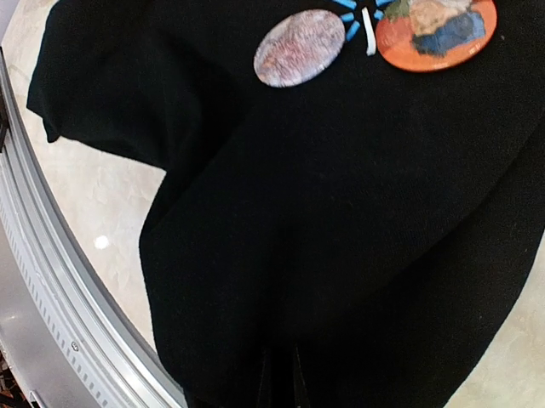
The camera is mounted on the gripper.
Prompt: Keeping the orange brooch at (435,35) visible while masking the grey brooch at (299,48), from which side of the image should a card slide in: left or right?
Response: left

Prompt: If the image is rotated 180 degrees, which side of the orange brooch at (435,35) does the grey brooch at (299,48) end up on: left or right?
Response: right

